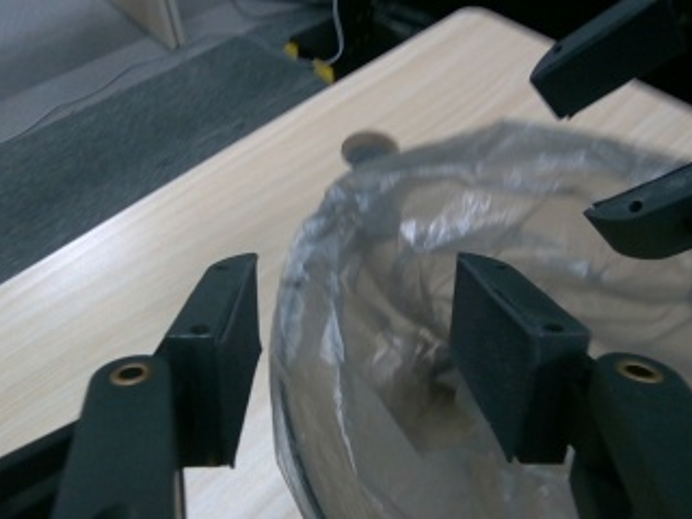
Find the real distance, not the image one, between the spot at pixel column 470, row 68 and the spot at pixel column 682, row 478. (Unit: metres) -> Approximately 0.5 metres
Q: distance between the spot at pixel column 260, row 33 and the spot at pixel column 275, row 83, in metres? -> Approximately 0.3 metres
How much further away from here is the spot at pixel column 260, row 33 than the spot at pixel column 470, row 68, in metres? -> Approximately 1.1 metres
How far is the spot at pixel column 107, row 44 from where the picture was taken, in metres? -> Approximately 1.5 metres
